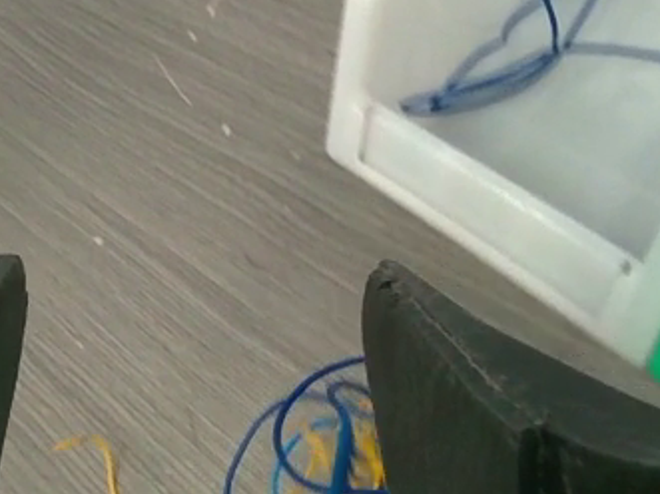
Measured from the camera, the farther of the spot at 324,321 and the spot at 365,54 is the spot at 324,321.
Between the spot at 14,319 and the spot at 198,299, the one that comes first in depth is the spot at 14,319.
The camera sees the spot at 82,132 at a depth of 39.0 centimetres.
